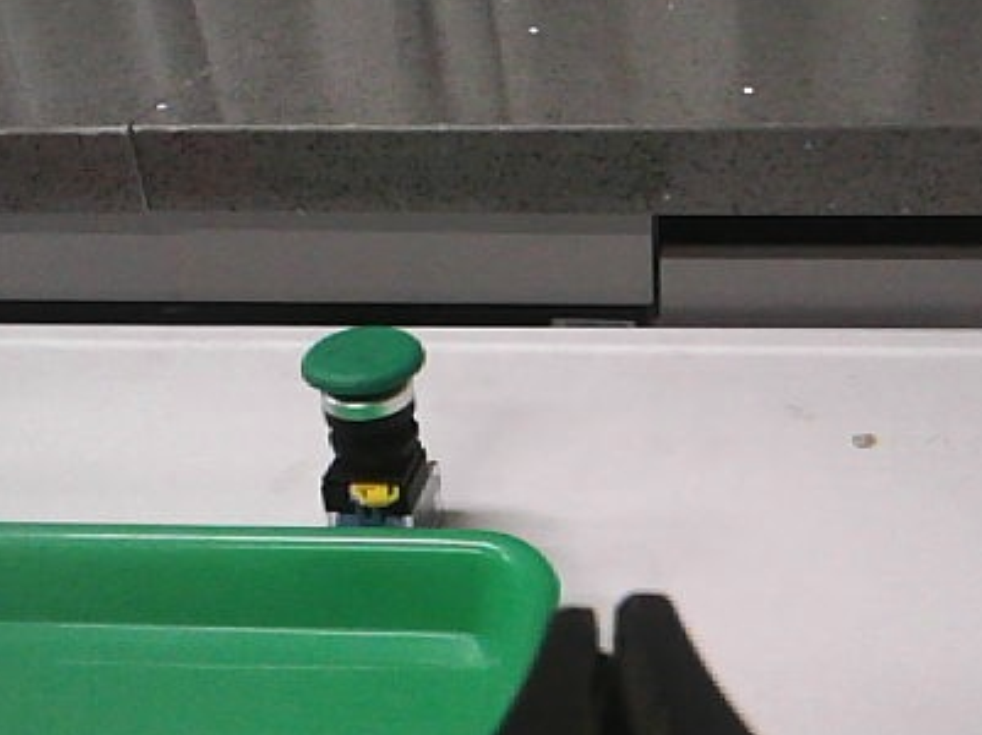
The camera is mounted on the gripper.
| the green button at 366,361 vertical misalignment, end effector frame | 6.0 cm down |
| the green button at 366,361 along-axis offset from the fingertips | 25.4 cm |
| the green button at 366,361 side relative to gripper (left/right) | left |
